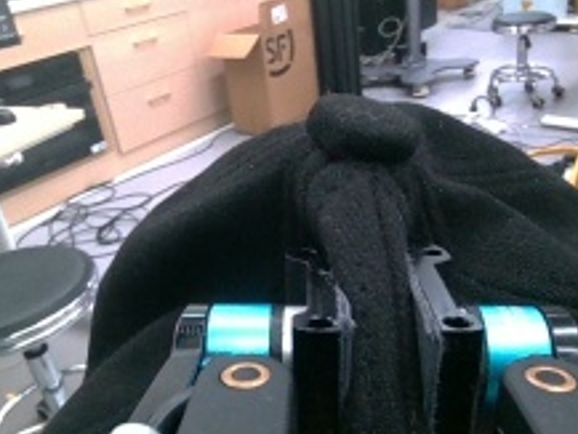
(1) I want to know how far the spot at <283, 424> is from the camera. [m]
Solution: ~0.06 meters
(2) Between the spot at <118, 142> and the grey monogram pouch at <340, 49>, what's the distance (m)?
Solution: I can't see the grey monogram pouch here.
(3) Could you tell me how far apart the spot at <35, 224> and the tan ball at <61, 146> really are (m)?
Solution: The camera can't see the tan ball from here.
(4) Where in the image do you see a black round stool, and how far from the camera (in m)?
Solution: <9, 291>, 1.07 meters
